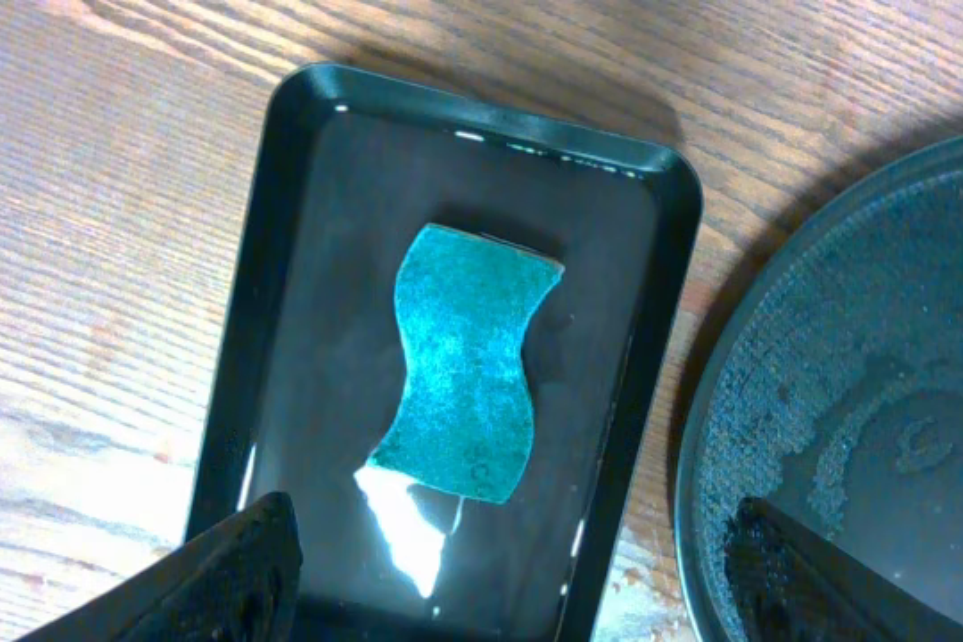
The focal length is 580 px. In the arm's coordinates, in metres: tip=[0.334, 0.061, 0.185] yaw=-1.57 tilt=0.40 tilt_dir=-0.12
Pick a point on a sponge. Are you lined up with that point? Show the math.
Sponge: at (466, 364)
Spot straight below the gripper: (493, 376)
Error right in the picture ≈ -0.012 m
Error up in the picture ≈ 0.006 m
Picture right, in the arm's axes = (cos(yaw), sin(yaw)) = (cos(-1.57), sin(-1.57)) = (0.001, -1.000)
Picture up, in the arm's axes = (-sin(yaw), cos(yaw)) = (1.000, 0.001)
Move = error right × picture right + error up × picture up = -0.012 × (0.001, -1.000) + 0.006 × (1.000, 0.001) = (0.006, 0.012) m
New position = tip + move = (0.334, 0.061) + (0.006, 0.012) = (0.340, 0.073) m
Length of the move = √(0.006² + 0.012²) = 0.013 m
Lined up (within 0.02 m)? 0.013 < 0.02, so yes
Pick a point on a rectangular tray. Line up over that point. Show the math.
Rectangular tray: at (296, 268)
Spot straight below the gripper: (493, 376)
Error right in the picture ≈ -0.096 m
Error up in the picture ≈ 0.049 m
Picture right, in the arm's axes = (cos(yaw), sin(yaw)) = (cos(-1.57), sin(-1.57)) = (0.001, -1.000)
Picture up, in the arm's axes = (-sin(yaw), cos(yaw)) = (1.000, 0.001)
Move = error right × picture right + error up × picture up = -0.096 × (0.001, -1.000) + 0.049 × (1.000, 0.001) = (0.049, 0.096) m
New position = tip + move = (0.334, 0.061) + (0.049, 0.096) = (0.383, 0.157) m
Length of the move = √(0.049² + 0.096²) = 0.108 m
Lined up before moving (within 0.02 m)? 0.108 ≥ 0.02, so no
